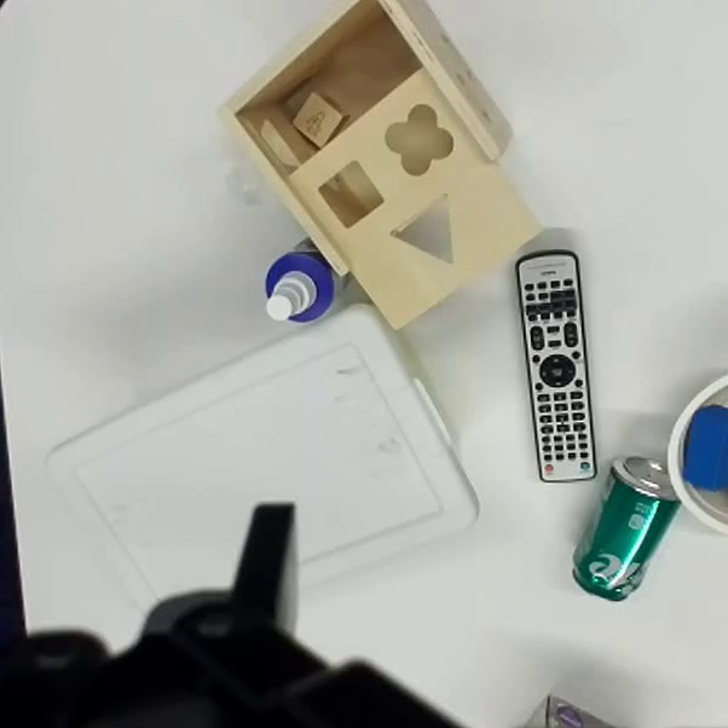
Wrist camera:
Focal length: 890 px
Okay, and how long is the green can near (624, 532), in centimetres? Around 12.9 cm long.
Estimate the distance that separates the green can near (624, 532) and the remote near (555, 363). (Unit: centimetres) Estimated: 15.8 cm.
The green can near (624, 532): how wide, in centimetres? Around 6.0 cm across.
